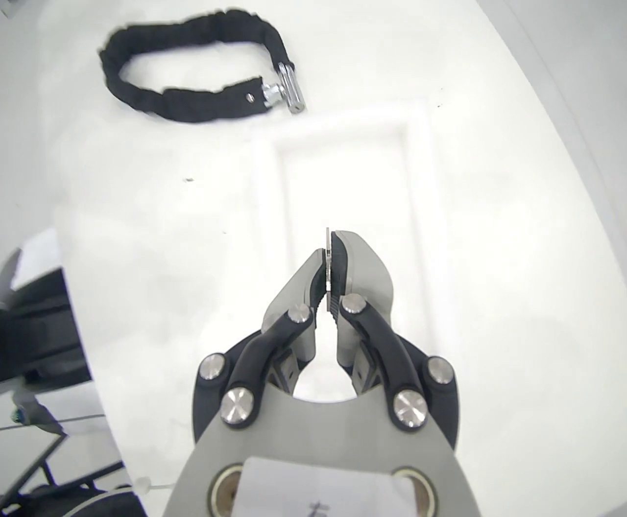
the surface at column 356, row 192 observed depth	23.6 cm.
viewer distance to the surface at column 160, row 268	25.6 cm.
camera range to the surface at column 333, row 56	25.1 cm.
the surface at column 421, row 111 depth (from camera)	23.2 cm.
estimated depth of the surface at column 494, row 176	22.0 cm.
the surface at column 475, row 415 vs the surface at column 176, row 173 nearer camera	The surface at column 475, row 415.
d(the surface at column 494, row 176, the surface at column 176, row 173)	33.2 cm.
